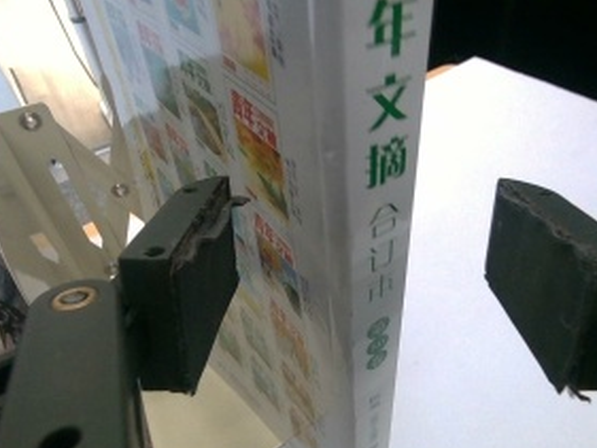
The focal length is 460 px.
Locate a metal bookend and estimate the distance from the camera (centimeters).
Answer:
(43,177), 25.0 centimeters

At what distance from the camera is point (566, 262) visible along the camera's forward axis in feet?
0.255

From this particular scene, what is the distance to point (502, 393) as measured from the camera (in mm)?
254

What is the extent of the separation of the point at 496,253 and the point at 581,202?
0.322 meters

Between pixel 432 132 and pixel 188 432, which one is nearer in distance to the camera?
pixel 188 432

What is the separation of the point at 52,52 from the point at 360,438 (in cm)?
273.7

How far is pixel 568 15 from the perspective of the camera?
1.213 metres

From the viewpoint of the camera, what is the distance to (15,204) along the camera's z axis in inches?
9.64

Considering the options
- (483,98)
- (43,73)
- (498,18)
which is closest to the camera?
(483,98)

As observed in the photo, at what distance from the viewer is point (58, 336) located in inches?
2.58

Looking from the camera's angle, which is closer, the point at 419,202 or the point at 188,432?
the point at 188,432

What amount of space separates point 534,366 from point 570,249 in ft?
0.732

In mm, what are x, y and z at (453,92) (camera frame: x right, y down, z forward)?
(179, -151, 515)

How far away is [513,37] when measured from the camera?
140.0 centimetres

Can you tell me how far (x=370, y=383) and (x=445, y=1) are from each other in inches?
64.49

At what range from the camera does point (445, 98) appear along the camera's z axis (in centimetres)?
50.6

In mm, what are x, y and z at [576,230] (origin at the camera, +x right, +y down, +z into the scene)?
(51, 1, 80)

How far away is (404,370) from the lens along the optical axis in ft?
0.891

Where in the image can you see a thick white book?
[377,177]
